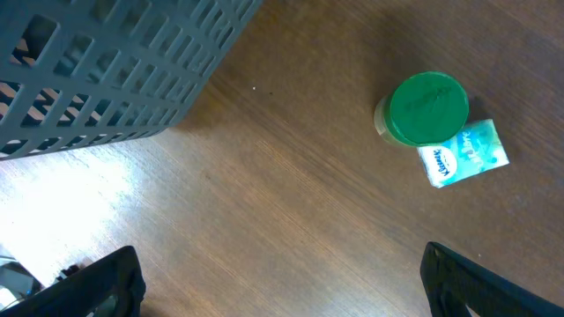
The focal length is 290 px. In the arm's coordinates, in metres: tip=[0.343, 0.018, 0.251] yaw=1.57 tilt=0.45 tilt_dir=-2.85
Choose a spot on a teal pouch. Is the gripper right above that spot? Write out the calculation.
Teal pouch: at (471, 154)
Going straight down, the gripper lands at: (311, 182)
Gap right in the image ≈ 0.168 m
Gap up in the image ≈ 0.037 m
Image right, in the arm's axes = (cos(yaw), sin(yaw)) = (cos(1.57), sin(1.57)) = (0.001, 1.000)
Image up, in the arm's axes = (-sin(yaw), cos(yaw)) = (-1.000, 0.001)
Move = gap right × image right + gap up × image up = 0.168 × (0.001, 1.000) + 0.037 × (-1.000, 0.001) = (-0.037, 0.168) m
Goal = tip + move = (0.343, 0.018) + (-0.037, 0.168) = (0.306, 0.186) m
Distance to move = √((-0.037)² + 0.168²) = 0.172 m
Lined up (within 0.02 m)? 0.172 ≥ 0.02, so no
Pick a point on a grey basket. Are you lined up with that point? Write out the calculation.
Grey basket: at (110, 61)
Going straight down, the gripper lands at: (311, 182)
Gap right in the image ≈ -0.125 m
Gap up in the image ≈ 0.095 m
Image right, in the arm's axes = (cos(yaw), sin(yaw)) = (cos(1.57), sin(1.57)) = (0.001, 1.000)
Image up, in the arm's axes = (-sin(yaw), cos(yaw)) = (-1.000, 0.001)
Move = gap right × image right + gap up × image up = -0.125 × (0.001, 1.000) + 0.095 × (-1.000, 0.001) = (-0.095, -0.125) m
Goal = tip + move = (0.343, 0.018) + (-0.095, -0.125) = (0.248, -0.107) m
Distance to move = √((-0.095)² + (-0.125)²) = 0.157 m
Lined up (within 0.02 m)? 0.157 ≥ 0.02, so no
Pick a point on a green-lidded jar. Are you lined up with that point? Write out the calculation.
Green-lidded jar: at (421, 114)
Going straight down, the gripper lands at: (311, 182)
Gap right in the image ≈ 0.100 m
Gap up in the image ≈ 0.072 m
Image right, in the arm's axes = (cos(yaw), sin(yaw)) = (cos(1.57), sin(1.57)) = (0.001, 1.000)
Image up, in the arm's axes = (-sin(yaw), cos(yaw)) = (-1.000, 0.001)
Move = gap right × image right + gap up × image up = 0.100 × (0.001, 1.000) + 0.072 × (-1.000, 0.001) = (-0.072, 0.100) m
Goal = tip + move = (0.343, 0.018) + (-0.072, 0.100) = (0.271, 0.118) m
Distance to move = √((-0.072)² + 0.100²) = 0.123 m
Lined up (within 0.02 m)? 0.123 ≥ 0.02, so no
